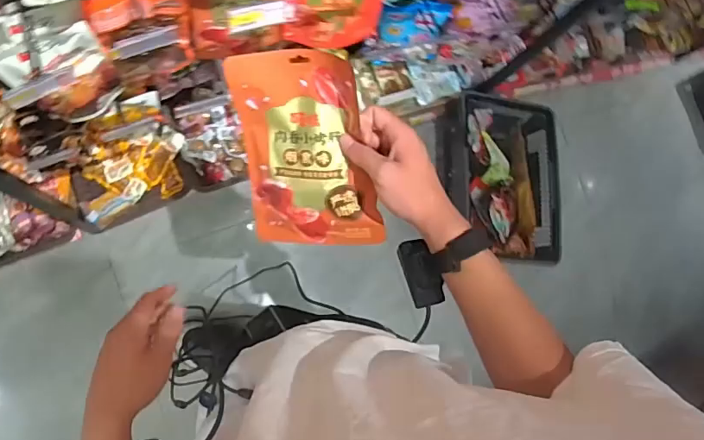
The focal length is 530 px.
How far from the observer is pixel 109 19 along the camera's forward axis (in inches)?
26.32

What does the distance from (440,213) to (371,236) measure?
109 mm

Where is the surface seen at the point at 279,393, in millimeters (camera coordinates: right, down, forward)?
(-62, 153, 450)

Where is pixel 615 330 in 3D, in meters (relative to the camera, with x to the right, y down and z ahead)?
(0.932, 0.342, 1.654)

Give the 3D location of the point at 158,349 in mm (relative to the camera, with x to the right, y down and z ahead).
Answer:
(-172, 116, 443)

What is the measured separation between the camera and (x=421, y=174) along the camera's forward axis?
19.51 inches

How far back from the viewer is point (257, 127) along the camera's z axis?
544mm

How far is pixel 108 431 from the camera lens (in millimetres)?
390

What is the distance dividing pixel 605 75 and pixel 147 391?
64.24 inches

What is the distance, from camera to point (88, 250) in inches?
51.57

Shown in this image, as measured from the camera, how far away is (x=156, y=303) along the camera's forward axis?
49.2 centimetres

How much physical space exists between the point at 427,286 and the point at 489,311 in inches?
3.23

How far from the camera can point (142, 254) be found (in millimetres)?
1396

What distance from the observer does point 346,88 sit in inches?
19.43

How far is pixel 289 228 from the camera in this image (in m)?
0.595
